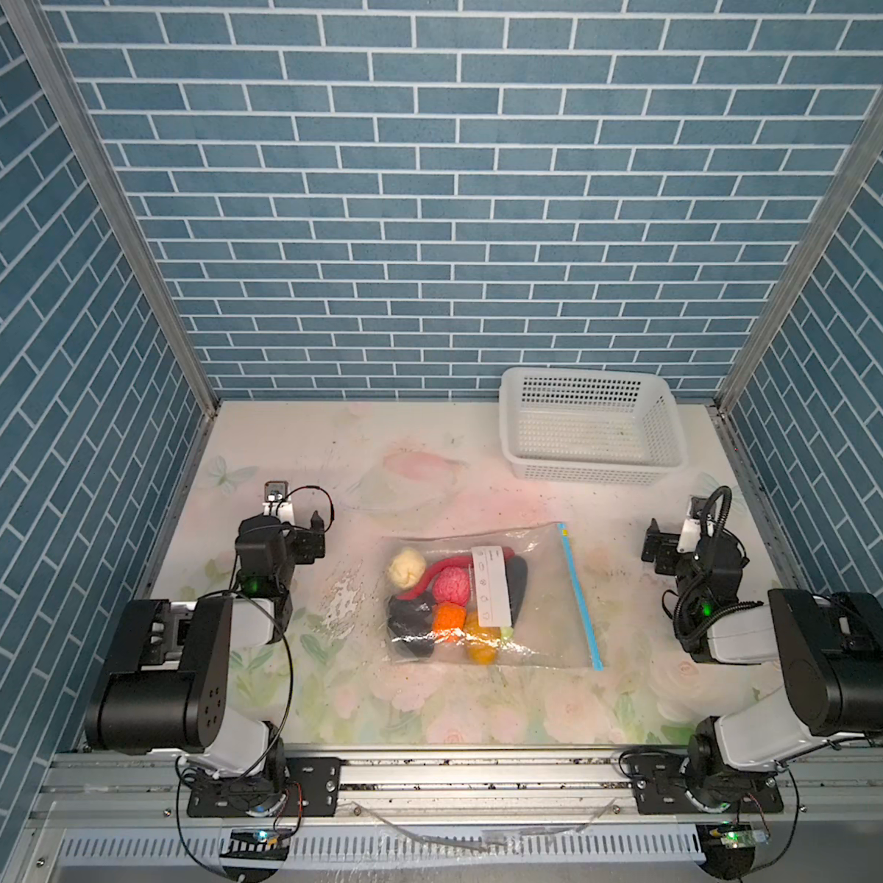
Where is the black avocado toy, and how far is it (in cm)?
(410, 623), 83.0 cm
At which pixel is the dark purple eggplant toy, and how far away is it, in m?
(516, 575), 0.938 m
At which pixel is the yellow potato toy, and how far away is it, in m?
(482, 642), 0.825 m
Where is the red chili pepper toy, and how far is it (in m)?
(426, 582), 0.893 m
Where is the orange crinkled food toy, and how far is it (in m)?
(448, 616), 0.862 m
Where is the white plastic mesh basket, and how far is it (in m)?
(575, 425), 1.189 m
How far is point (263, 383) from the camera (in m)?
1.238
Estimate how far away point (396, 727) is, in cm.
80.7
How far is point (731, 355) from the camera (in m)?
1.185
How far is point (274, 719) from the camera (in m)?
0.813
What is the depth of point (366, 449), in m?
1.153
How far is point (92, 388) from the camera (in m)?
0.860
